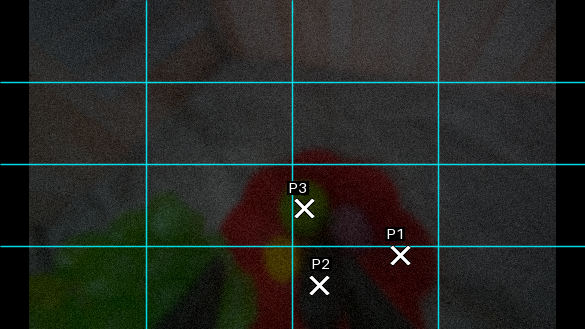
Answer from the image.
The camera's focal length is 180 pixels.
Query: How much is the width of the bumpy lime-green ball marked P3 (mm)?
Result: 68 mm.
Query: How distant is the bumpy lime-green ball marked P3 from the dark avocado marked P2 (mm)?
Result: 77 mm.
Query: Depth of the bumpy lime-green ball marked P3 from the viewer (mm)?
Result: 229 mm.
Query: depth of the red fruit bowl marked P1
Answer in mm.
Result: 211 mm.
